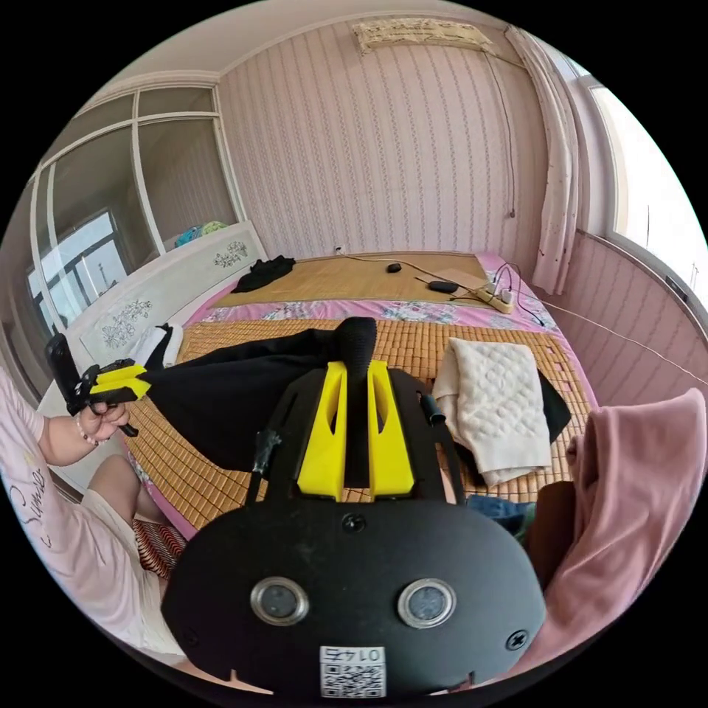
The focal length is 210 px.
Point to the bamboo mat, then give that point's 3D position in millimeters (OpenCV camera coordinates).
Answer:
(506, 335), at (534, -93, 621)

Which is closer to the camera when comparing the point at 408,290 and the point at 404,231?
the point at 408,290

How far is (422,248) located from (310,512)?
1.863 m

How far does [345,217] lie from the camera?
59.32 inches

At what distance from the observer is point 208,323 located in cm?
110.4

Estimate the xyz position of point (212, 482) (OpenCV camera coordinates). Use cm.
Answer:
(-35.0, 29.4, 38.3)

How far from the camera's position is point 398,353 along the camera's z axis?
0.635m

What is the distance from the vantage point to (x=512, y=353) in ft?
1.253

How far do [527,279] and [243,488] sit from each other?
7.424 ft

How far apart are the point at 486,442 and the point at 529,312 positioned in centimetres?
71.3

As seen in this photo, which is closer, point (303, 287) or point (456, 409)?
point (456, 409)

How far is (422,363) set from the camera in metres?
0.585

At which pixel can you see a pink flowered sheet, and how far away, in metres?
(354, 310), 0.888 metres

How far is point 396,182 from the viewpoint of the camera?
3.992 feet

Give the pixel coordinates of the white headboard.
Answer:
[155, 302]

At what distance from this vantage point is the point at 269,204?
1.530m

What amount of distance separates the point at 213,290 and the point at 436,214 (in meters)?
1.899

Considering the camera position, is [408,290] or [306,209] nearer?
[408,290]

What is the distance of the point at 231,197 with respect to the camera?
1.449m

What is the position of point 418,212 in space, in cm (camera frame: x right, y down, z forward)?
(49.0, -116.7, 133.8)
